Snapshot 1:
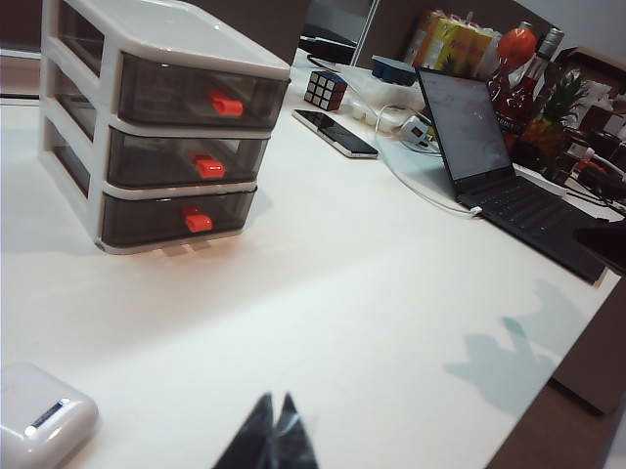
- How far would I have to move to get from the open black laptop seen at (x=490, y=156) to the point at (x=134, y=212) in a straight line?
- The distance from the open black laptop seen at (x=490, y=156) to the point at (x=134, y=212) is 68.4 centimetres.
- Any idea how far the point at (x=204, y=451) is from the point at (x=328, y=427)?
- The Euclidean distance from the point at (x=204, y=451) to the point at (x=328, y=427) measures 7.7 centimetres.
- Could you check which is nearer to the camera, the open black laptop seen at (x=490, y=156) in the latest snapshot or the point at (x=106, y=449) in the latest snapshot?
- Between the open black laptop seen at (x=490, y=156) in the latest snapshot and the point at (x=106, y=449) in the latest snapshot, the one that comes first in depth is the point at (x=106, y=449) in the latest snapshot.
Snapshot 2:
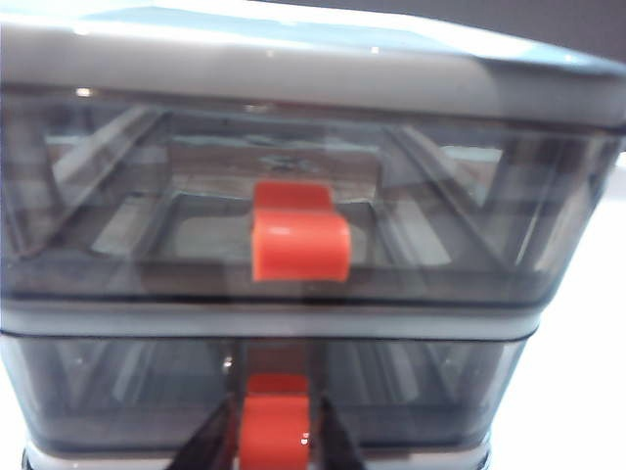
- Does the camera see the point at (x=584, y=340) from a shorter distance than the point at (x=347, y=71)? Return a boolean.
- False
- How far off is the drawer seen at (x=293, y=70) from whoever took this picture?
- The drawer seen at (x=293, y=70) is at a depth of 6.3 centimetres.
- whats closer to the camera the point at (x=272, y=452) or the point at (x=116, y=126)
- The point at (x=272, y=452) and the point at (x=116, y=126) differ in depth, and the closer of them is the point at (x=116, y=126).
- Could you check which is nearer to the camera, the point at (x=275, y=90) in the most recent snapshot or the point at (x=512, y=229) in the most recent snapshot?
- Out of the point at (x=275, y=90) in the most recent snapshot and the point at (x=512, y=229) in the most recent snapshot, closest to the camera is the point at (x=275, y=90) in the most recent snapshot.
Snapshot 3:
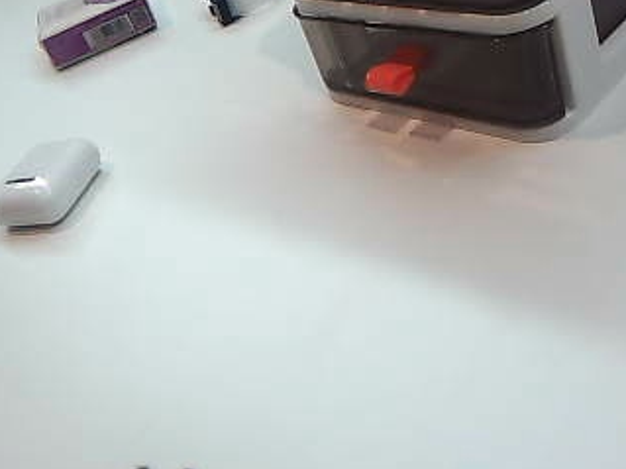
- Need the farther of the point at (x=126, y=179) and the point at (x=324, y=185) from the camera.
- Between the point at (x=126, y=179) and the point at (x=324, y=185), the more distant from the lens is the point at (x=126, y=179).
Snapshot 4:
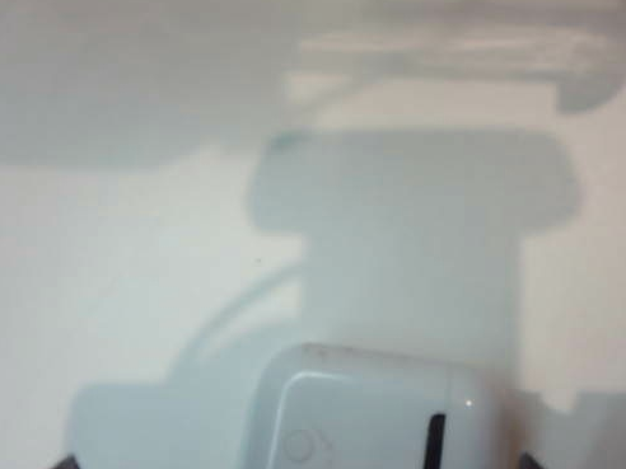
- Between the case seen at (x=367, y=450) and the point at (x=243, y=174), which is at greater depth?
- Checking the case seen at (x=367, y=450) against the point at (x=243, y=174), the farther from the camera turns out to be the point at (x=243, y=174).
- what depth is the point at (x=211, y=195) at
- The camera sees the point at (x=211, y=195) at a depth of 15.4 centimetres.
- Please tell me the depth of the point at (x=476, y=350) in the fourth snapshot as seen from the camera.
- The z-distance from the camera to the point at (x=476, y=350) in the fourth snapshot is 13.3 centimetres.
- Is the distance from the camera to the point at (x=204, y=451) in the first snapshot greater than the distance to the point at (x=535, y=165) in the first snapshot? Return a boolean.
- False
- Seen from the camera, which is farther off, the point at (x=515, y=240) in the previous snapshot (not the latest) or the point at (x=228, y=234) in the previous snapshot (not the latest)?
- Measured from the camera, the farther of the point at (x=515, y=240) in the previous snapshot (not the latest) and the point at (x=228, y=234) in the previous snapshot (not the latest) is the point at (x=228, y=234) in the previous snapshot (not the latest).
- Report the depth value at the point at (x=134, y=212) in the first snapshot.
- The range from the camera to the point at (x=134, y=212) in the first snapshot is 32.4 centimetres.
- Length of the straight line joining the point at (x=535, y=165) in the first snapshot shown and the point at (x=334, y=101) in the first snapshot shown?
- The point at (x=334, y=101) in the first snapshot shown lies at a distance from the point at (x=535, y=165) in the first snapshot shown of about 49.0 centimetres.
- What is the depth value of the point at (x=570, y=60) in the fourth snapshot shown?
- From the lens, the point at (x=570, y=60) in the fourth snapshot shown is about 14.7 centimetres away.
